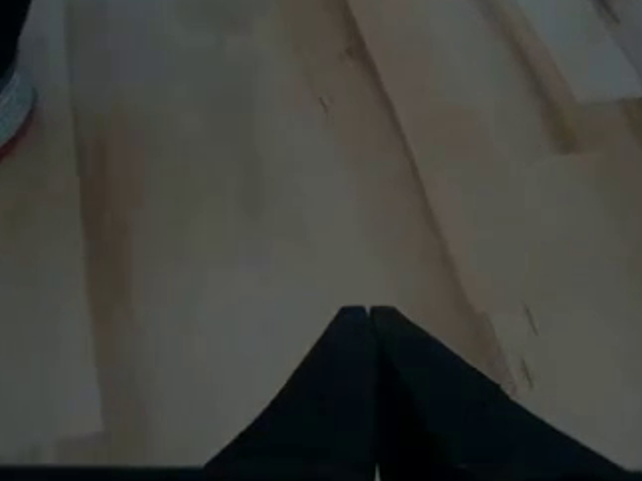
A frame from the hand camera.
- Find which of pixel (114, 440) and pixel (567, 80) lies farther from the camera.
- Pixel (567, 80)
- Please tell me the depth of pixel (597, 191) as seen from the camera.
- 283 mm
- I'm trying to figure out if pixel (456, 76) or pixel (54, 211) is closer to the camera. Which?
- Pixel (54, 211)
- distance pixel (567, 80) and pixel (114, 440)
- 260 mm
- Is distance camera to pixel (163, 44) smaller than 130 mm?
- No
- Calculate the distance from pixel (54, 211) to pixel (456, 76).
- 190 mm
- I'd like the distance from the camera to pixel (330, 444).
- 62 mm
